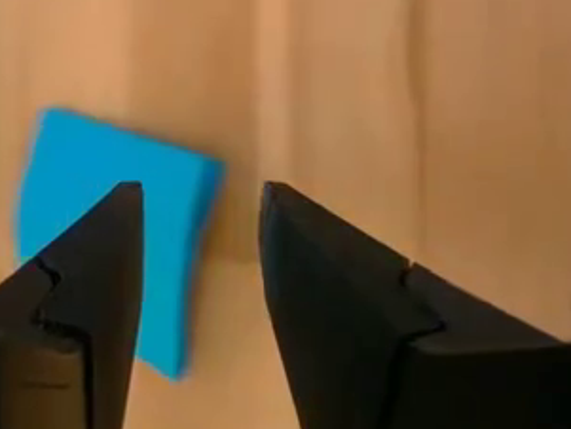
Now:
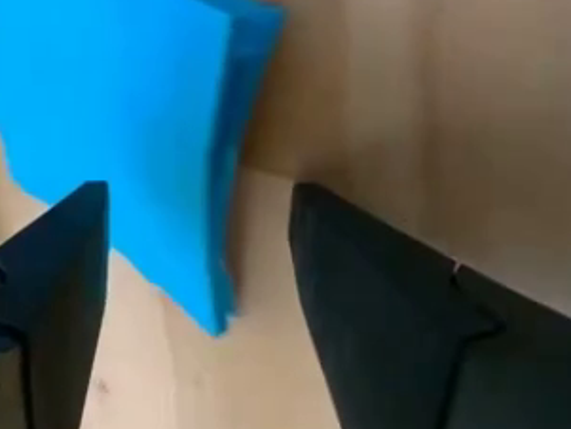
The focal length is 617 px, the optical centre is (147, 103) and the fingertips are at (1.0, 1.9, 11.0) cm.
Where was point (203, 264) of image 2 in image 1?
[176, 321]
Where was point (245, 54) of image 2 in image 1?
[210, 181]
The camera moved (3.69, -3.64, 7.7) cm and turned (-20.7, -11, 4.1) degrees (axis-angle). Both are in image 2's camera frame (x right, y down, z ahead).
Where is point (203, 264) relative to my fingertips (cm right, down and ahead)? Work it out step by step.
Match in image 1: (176, 321)
Lens distortion: small
Without the rotation = (176, 321) rotated by (20.7, 11, -4.1) degrees = (301, 85)
Parallax in y = 85 - 264 = -179 px
Pixels from centre = 85 - 103 = -18 px
Depth = (focal length * move down - pixels from centre * move ahead) / parallax = (617 * (-3.64) - (-18) * 7.7) / (-179) = (-2245.88 - (-138.6)) / (-179) = -2107.28 / (-179) = 11.8 cm
Right of the camera = (x - centre x) * depth / focal length = (203 - 147) * 11.8 / 617 = 1.1 cm
Down from the camera = (y - centre y) * depth / focal length = (264 - 103) * 11.8 / 617 = 3.1 cm
From the fingertips = (right, down, depth) - fingertips = (1.1, 3.1, 11.8) - (1.0, 1.9, 11.0) = (0.1, 1.2, 0.8) cm
Between the fingers? maybe
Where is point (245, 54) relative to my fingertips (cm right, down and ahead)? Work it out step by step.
Match in image 1: (210, 181)
Lens distortion: small
Without the rotation = (210, 181) rotated by (20.7, 11, -4.1) degrees = (335, -57)
Parallax in y = -57 - 54 = -111 px
Pixels from centre = -57 - 103 = -160 px
Depth = (focal length * move down - pixels from centre * move ahead) / parallax = (617 * (-3.64) - (-160) * 7.7) / (-111) = (-2245.88 - (-1232)) / (-111) = -1013.88 / (-111) = 9.1 cm
Right of the camera = (x - centre x) * depth / focal length = (245 - 147) * 9.1 / 617 = 1.4 cm
Down from the camera = (y - centre y) * depth / focal length = (54 - 103) * 9.1 / 617 = -0.7 cm
From the fingertips = (right, down, depth) - fingertips = (1.4, -0.7, 9.1) - (1.0, 1.9, 11.0) = (0.4, -2.6, -1.9) cm
Between the fingers? no
